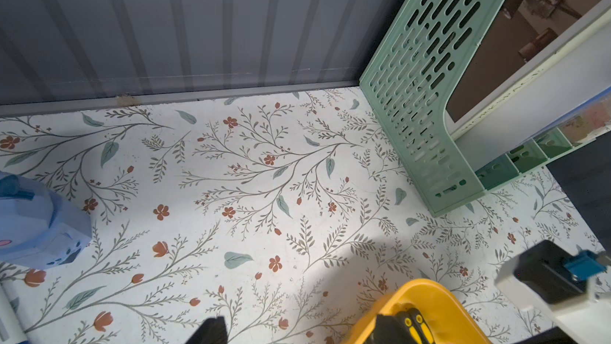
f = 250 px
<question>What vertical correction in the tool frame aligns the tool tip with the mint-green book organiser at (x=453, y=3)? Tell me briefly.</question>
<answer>137mm up.</answer>
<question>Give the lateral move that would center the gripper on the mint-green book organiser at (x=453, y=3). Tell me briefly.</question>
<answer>I'd say 179mm to the right.</answer>
